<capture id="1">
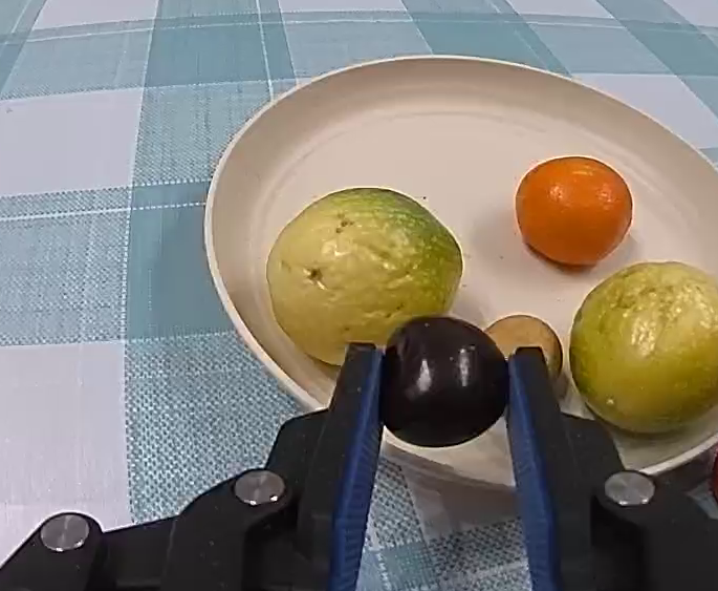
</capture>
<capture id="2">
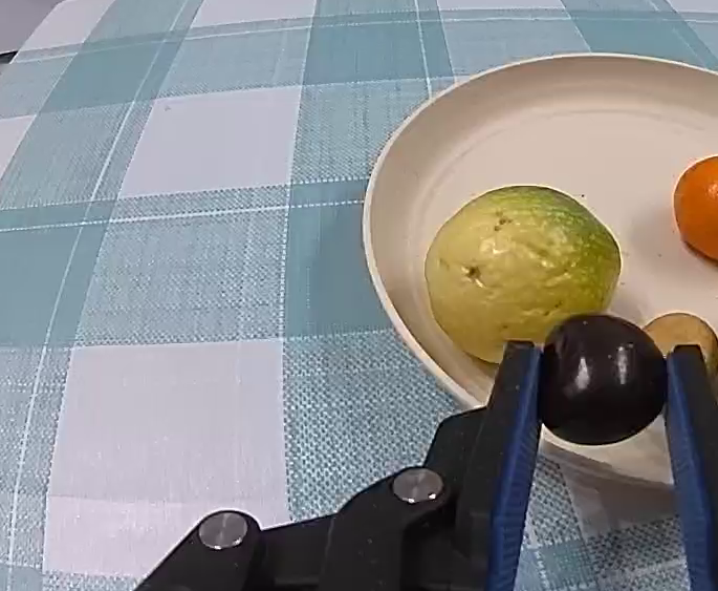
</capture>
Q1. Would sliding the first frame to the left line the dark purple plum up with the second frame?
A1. no

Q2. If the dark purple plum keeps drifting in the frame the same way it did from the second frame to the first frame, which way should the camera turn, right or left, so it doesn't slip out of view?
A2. left

